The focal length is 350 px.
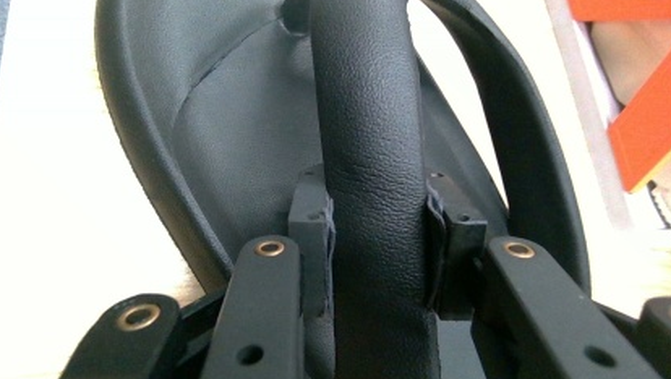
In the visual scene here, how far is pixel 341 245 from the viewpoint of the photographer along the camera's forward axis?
0.265ft

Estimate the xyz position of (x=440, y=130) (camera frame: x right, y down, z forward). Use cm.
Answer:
(4.9, -2.8, 16.5)

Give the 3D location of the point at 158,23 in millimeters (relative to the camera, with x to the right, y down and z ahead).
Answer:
(-47, -44, 92)

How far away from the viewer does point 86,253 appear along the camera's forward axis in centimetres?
10.5

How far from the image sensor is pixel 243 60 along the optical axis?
4.34 inches

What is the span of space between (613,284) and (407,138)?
0.588ft

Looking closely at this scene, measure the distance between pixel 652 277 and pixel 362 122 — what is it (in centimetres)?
22.0

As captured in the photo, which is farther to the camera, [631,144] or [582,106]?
[582,106]

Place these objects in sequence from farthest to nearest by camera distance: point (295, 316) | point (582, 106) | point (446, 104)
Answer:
1. point (582, 106)
2. point (446, 104)
3. point (295, 316)

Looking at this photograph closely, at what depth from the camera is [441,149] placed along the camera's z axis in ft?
0.531

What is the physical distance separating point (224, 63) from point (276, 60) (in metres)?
0.022

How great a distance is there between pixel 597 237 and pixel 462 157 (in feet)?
0.311

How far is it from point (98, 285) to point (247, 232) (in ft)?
0.157

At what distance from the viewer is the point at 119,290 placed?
106 mm

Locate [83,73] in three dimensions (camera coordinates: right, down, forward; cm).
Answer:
(-8.4, -3.9, 11.6)

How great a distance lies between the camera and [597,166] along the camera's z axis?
0.656 feet

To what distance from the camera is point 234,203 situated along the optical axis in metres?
0.103

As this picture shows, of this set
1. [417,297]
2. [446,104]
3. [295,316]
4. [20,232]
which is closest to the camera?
[295,316]

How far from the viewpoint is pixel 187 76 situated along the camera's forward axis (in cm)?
9.5

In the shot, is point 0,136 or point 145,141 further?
point 0,136

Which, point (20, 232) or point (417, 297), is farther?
point (20, 232)

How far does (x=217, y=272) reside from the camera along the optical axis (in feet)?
0.265

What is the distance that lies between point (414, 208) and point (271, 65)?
2.83 inches
